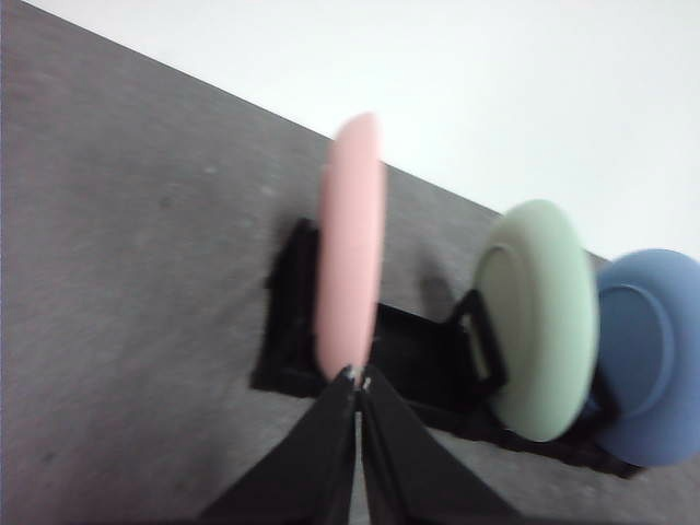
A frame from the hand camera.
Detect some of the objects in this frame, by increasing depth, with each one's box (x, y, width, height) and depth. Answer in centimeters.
green plate: [474, 200, 125, 241], 35.5 cm
blue plate: [597, 249, 103, 217], 42.3 cm

